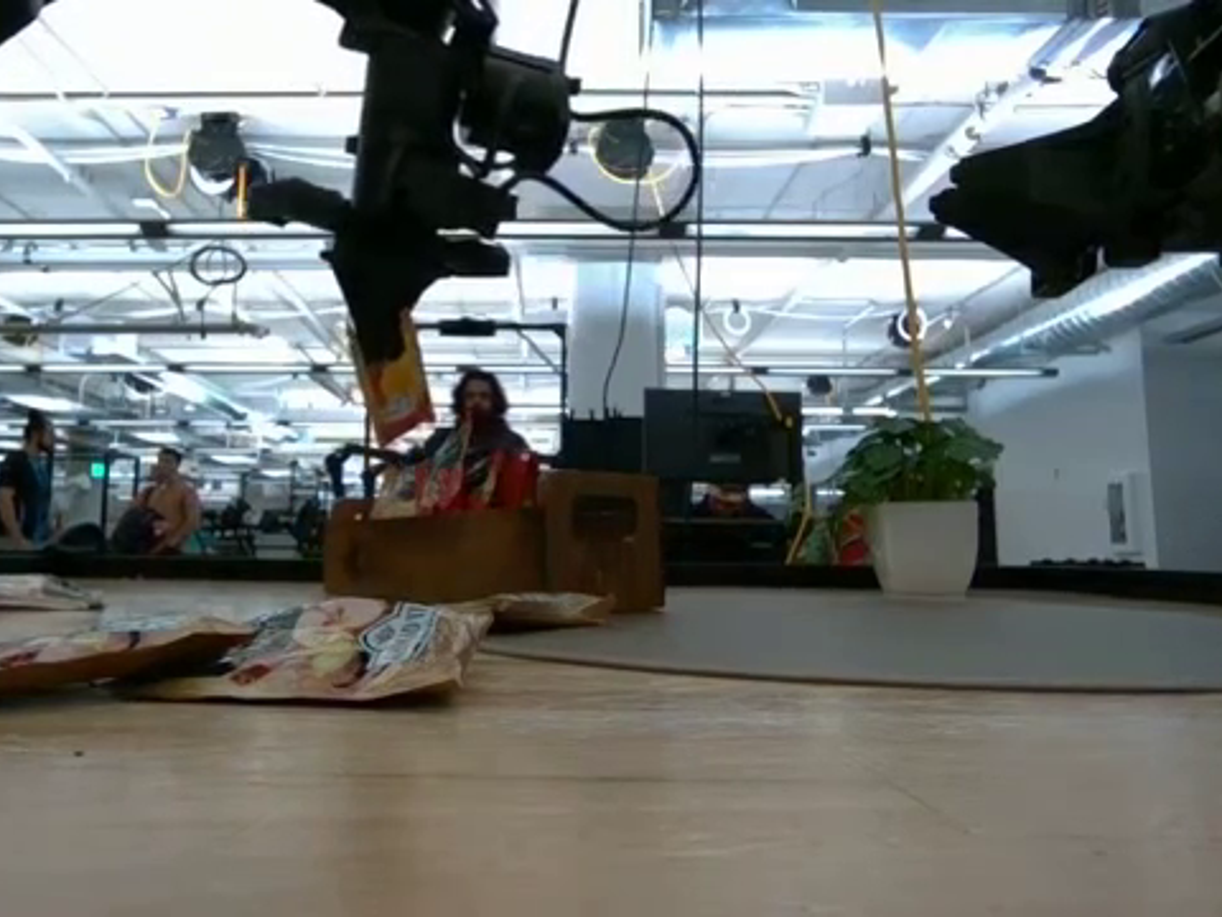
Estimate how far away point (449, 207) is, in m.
0.477
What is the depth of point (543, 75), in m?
0.549
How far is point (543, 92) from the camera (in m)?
0.541
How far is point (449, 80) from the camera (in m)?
0.529
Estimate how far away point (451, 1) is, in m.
0.514
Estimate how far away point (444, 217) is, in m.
0.478
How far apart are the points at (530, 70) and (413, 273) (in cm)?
15.8
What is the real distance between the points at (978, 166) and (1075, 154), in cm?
3.8
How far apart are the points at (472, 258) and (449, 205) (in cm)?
11.4
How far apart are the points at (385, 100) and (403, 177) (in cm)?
5.8
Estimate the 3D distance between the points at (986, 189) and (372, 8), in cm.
37.1
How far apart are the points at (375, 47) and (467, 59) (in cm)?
5.8
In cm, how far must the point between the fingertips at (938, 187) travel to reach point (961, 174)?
2.1
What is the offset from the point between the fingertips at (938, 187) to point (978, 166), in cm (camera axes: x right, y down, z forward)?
0.7, -0.1, -2.5
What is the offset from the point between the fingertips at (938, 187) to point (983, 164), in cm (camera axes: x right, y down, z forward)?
0.9, -0.2, -2.6
